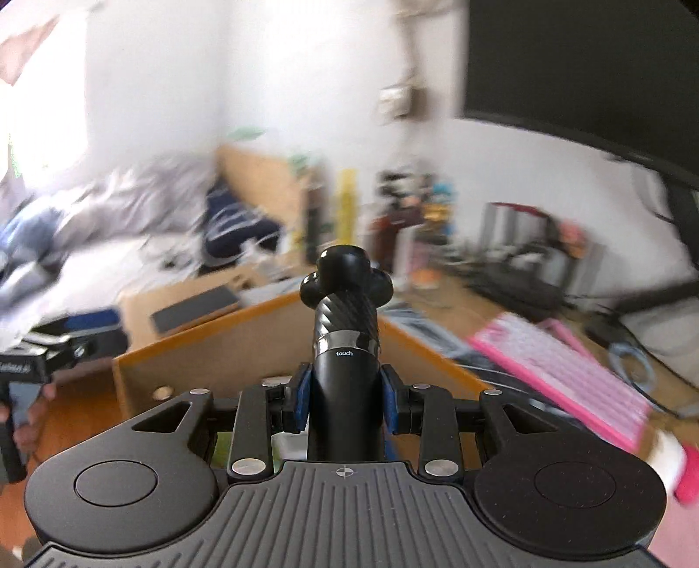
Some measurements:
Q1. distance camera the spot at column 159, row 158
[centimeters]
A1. 144.2

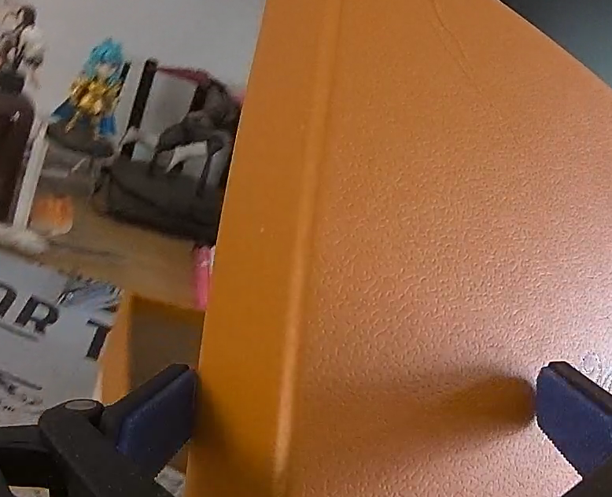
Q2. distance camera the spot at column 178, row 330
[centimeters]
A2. 35.4

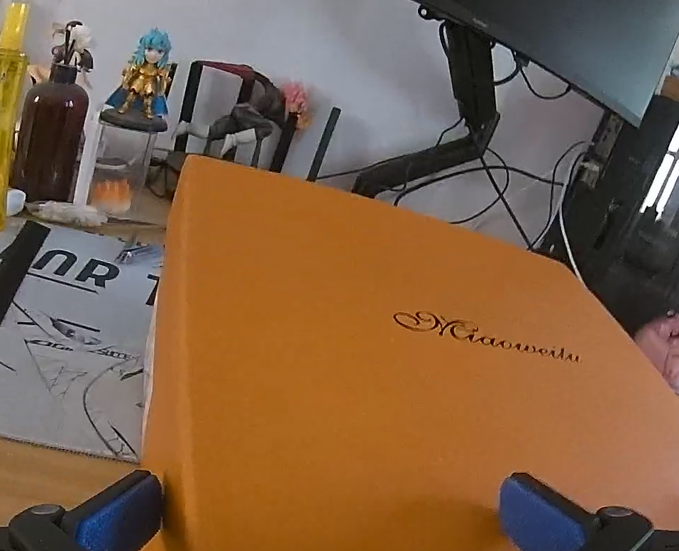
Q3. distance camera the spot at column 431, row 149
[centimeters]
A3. 85.2

